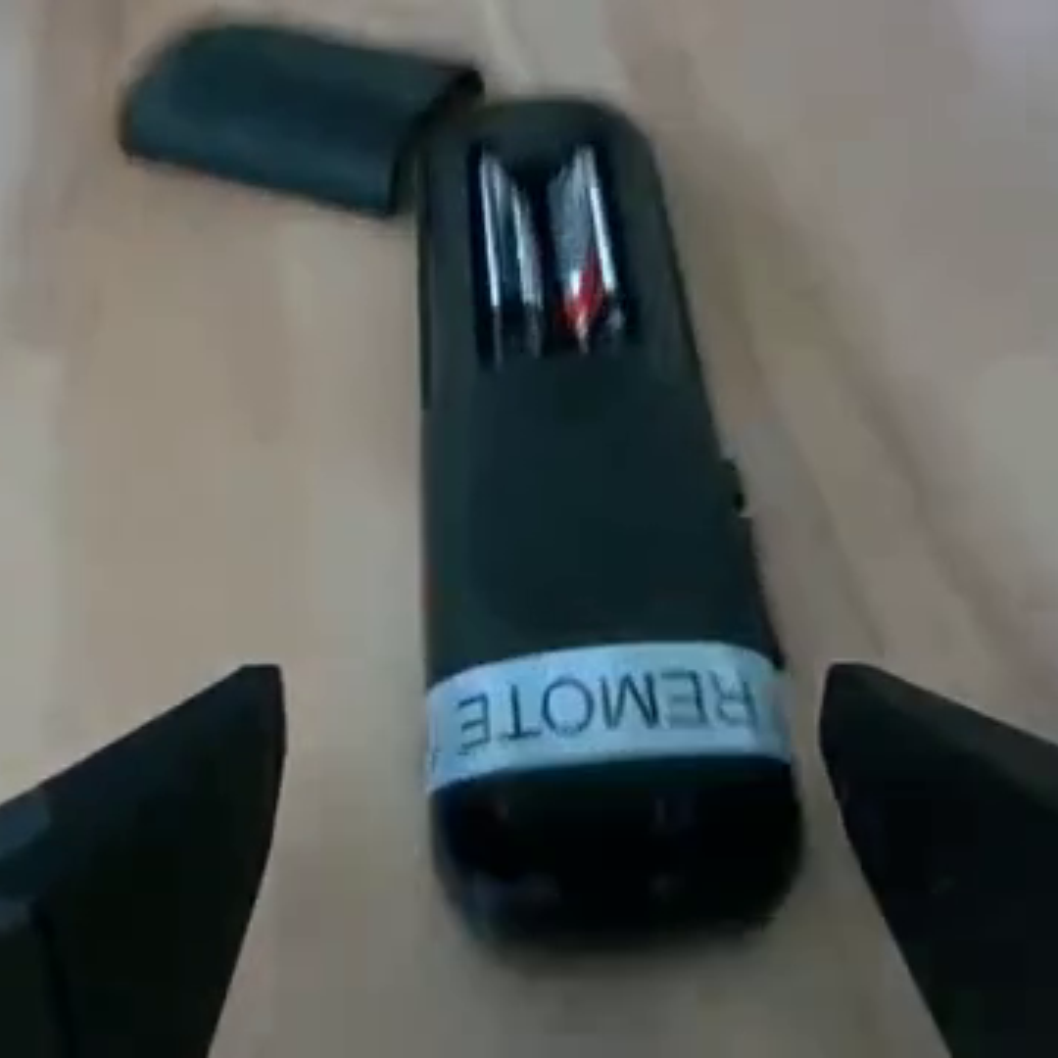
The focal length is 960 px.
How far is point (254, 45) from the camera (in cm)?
18.7
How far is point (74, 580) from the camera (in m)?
0.138
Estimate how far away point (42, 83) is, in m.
0.205
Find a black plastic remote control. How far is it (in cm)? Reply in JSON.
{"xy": [601, 559], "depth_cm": 10.9}
